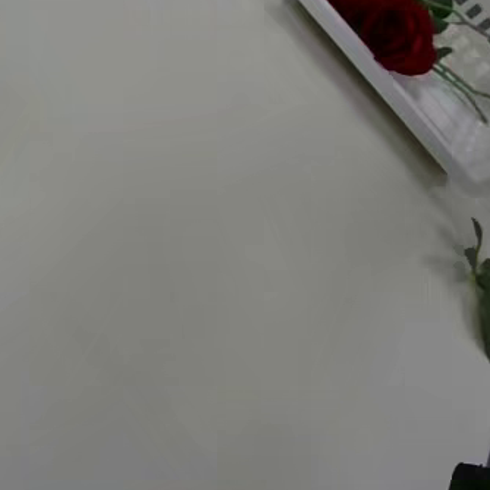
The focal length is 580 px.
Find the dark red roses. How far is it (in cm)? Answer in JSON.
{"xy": [386, 12], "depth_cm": 67.1}
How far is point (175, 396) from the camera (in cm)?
40.0
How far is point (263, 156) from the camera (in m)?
0.553
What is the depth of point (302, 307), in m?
0.499
